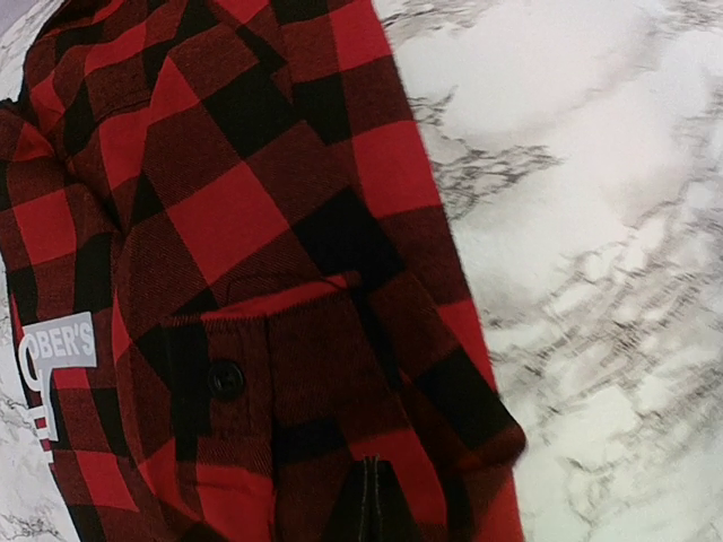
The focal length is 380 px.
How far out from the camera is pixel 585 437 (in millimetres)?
140

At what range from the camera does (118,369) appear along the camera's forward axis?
0.13 m

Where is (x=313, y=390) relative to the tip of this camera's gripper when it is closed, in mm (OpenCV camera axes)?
(-18, -18, 24)

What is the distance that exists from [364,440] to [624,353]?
0.12 meters

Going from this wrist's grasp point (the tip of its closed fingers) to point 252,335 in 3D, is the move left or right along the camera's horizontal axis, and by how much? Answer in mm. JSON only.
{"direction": "left", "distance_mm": 37}

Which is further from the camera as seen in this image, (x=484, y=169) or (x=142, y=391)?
(x=484, y=169)

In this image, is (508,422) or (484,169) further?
(484,169)

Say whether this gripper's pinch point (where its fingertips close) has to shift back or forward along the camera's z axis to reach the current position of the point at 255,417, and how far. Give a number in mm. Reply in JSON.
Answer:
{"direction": "forward", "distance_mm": 19}

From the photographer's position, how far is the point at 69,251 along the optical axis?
160mm

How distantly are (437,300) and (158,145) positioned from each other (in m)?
0.13

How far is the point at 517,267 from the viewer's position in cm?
14.9

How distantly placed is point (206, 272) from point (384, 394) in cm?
8.1

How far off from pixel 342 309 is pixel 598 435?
12.8 cm

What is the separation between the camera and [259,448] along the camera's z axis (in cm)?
11.1

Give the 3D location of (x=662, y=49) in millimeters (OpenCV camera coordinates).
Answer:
(167, -130, 144)

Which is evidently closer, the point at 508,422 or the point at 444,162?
the point at 508,422

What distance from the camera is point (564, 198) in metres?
0.15

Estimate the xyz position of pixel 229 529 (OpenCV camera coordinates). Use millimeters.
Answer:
(-50, 90, 111)

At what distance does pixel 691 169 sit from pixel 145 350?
10.42 inches

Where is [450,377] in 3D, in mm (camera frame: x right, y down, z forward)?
(30, 37, 137)

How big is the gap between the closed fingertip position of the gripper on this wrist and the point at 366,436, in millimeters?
23

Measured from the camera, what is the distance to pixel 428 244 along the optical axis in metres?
0.14

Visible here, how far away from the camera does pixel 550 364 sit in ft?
0.47

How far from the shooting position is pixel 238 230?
142mm

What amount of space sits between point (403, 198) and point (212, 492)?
128mm
